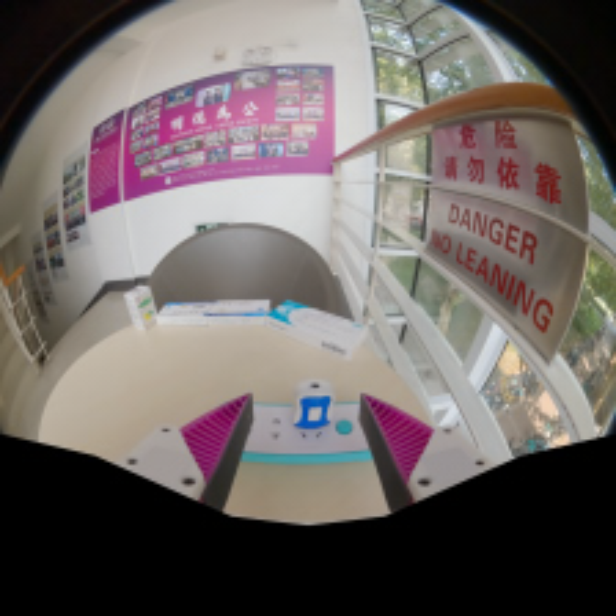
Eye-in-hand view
**Question:** Does the small white charger at (312, 411) or the spot at pixel (232, 328) sit farther from the camera?
A) the spot at pixel (232, 328)
B) the small white charger at (312, 411)
**Answer:** A

**Question:** Let me know the depth of the spot at pixel (147, 169).
A) 39 cm
B) 167 cm
C) 80 cm
D) 347 cm
**Answer:** B

**Question:** Check which of the spot at pixel (510, 312) and the spot at pixel (468, 268) is farther from the camera.
A) the spot at pixel (468, 268)
B) the spot at pixel (510, 312)
**Answer:** A

**Question:** What's the z-distance of the spot at pixel (460, 199) from the camera?
A) 104 cm
B) 183 cm
C) 59 cm
D) 34 cm
**Answer:** D

**Question:** Work out how far the spot at pixel (323, 122) is from the camera's viewpoint.
A) 161 cm
B) 251 cm
**Answer:** A

**Question:** Now find how far the spot at pixel (133, 312) is from the small white charger at (312, 411).
A) 74 cm
B) 39 cm
**Answer:** B

